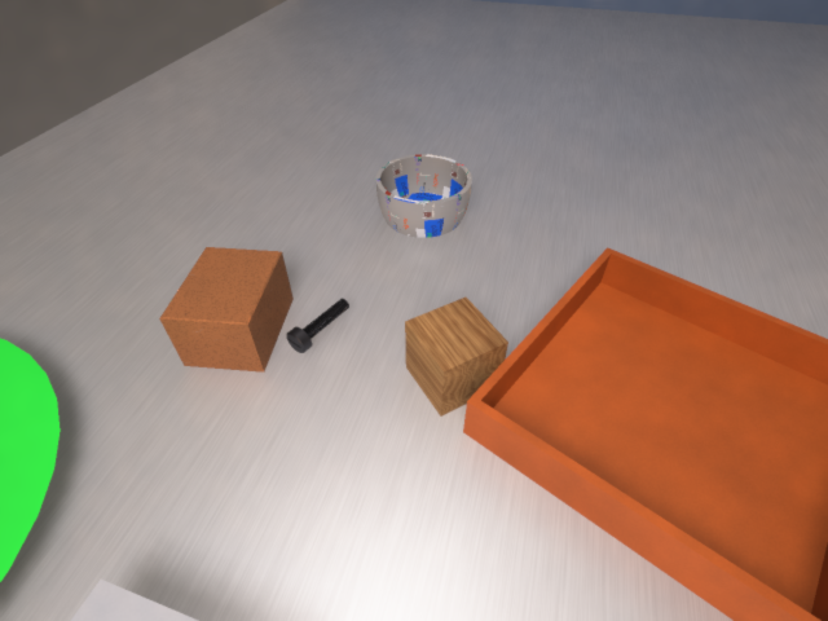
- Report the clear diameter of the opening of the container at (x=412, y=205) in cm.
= 7
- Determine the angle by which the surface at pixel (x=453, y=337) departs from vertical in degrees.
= 90
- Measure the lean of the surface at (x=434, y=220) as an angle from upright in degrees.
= 7
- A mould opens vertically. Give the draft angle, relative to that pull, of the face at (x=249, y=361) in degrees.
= 0
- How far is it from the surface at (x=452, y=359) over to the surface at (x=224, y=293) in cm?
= 13
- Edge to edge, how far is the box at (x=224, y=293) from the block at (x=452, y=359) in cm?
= 8
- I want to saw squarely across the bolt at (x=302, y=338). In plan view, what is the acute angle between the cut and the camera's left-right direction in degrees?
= 38
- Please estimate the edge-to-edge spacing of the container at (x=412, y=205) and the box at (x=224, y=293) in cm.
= 10
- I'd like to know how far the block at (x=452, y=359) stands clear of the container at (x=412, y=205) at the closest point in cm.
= 10
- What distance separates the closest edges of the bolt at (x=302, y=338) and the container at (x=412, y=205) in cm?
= 9
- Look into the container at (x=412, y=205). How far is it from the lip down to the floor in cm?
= 3
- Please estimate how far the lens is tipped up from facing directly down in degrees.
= 45
